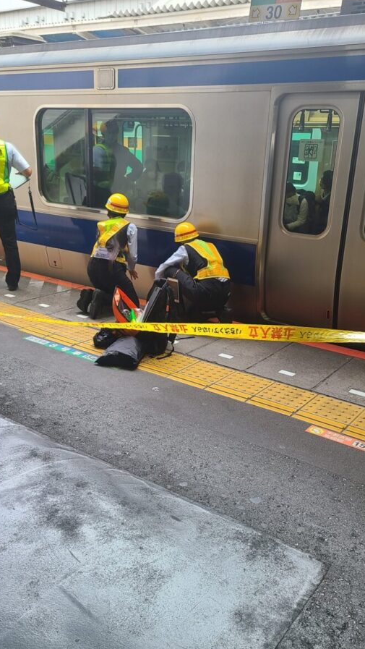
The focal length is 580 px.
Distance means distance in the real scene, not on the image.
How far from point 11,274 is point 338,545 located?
5514 millimetres

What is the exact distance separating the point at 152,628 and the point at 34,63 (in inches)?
258

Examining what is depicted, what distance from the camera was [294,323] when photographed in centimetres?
561

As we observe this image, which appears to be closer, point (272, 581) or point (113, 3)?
point (272, 581)

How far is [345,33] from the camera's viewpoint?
4848 mm

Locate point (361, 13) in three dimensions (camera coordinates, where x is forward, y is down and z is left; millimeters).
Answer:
(4949, -2582, -1484)

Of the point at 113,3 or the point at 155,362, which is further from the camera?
the point at 113,3

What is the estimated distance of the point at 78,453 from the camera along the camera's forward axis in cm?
358

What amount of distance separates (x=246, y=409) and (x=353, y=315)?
156 centimetres

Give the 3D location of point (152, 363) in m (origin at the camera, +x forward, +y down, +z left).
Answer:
(5.16, 0.35, 0.26)

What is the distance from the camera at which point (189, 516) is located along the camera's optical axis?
300 centimetres

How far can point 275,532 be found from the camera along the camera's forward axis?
9.55 feet

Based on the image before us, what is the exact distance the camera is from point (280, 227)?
5420 mm

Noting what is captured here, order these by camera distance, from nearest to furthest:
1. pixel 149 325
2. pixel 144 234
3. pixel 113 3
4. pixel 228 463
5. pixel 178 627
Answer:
pixel 178 627 < pixel 228 463 < pixel 149 325 < pixel 144 234 < pixel 113 3

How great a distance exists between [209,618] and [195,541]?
488mm

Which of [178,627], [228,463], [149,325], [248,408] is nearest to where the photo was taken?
[178,627]

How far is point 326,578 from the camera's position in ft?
8.53

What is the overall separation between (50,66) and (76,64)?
437 mm

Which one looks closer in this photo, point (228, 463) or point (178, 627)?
point (178, 627)

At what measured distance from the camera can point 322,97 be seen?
4.99 metres

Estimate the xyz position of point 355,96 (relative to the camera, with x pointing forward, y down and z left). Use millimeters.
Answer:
(4811, -1846, -1407)

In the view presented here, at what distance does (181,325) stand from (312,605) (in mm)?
2939

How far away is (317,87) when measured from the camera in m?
4.96
